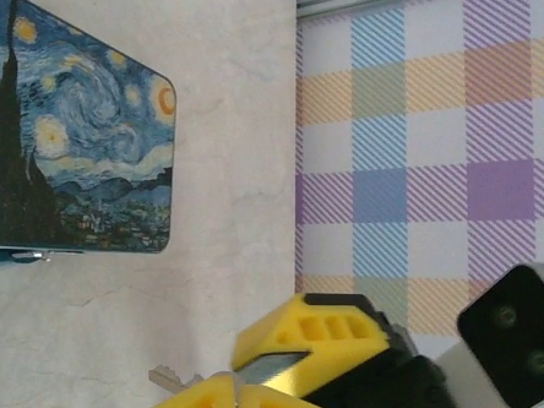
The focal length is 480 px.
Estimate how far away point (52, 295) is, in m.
0.35
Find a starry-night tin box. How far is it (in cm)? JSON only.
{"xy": [14, 132], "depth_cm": 24.0}
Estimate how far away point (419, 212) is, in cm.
75.9
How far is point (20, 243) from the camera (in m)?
0.24
